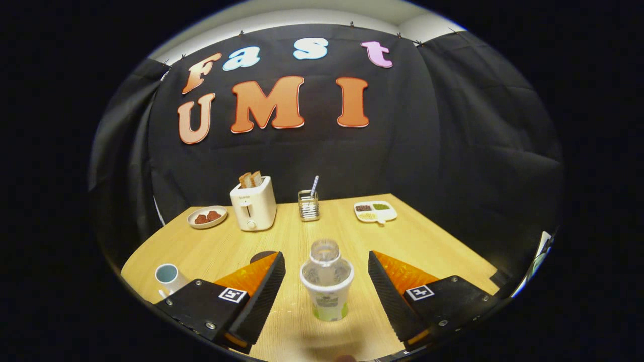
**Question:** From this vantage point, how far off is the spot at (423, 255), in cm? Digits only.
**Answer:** 34

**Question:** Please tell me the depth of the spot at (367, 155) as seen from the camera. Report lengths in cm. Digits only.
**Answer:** 75

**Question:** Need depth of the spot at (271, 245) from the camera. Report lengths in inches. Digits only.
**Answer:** 17

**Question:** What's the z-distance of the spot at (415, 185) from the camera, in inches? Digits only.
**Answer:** 32

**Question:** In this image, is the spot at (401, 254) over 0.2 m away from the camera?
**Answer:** Yes.

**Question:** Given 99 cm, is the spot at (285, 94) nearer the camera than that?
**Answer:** Yes.

